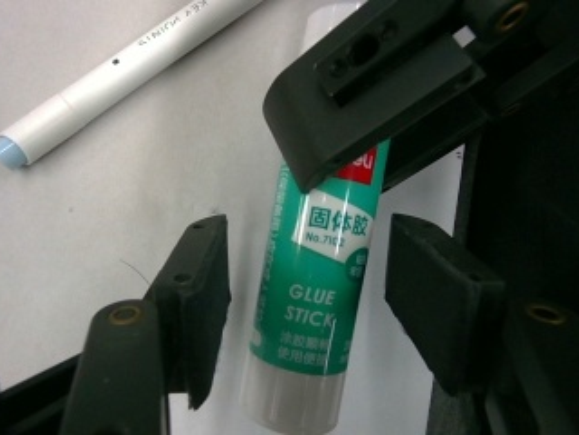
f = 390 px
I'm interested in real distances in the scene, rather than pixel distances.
Prompt: What is the distance between pixel x=84, y=75 and pixel x=125, y=280, measured point to point?
Response: 7.0 cm

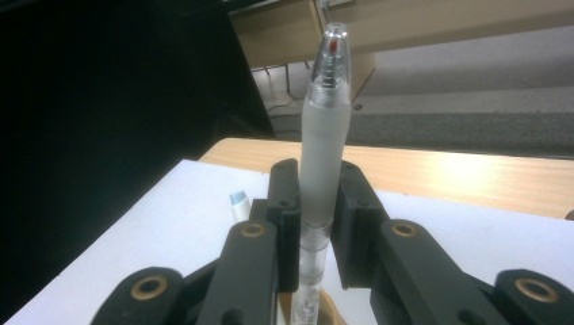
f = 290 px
Prompt: What is the distance between pixel x=134, y=53 and pixel x=173, y=54, measured point to point?
Response: 15.8 cm

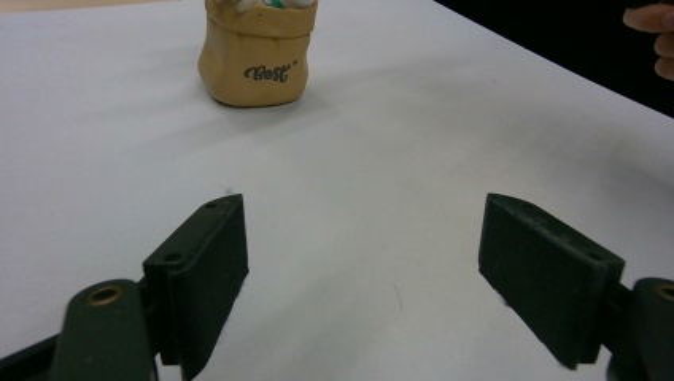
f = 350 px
Prompt: What is the distance between pixel x=309, y=324 and pixel x=641, y=310, measured point to point?
Response: 12.8 cm

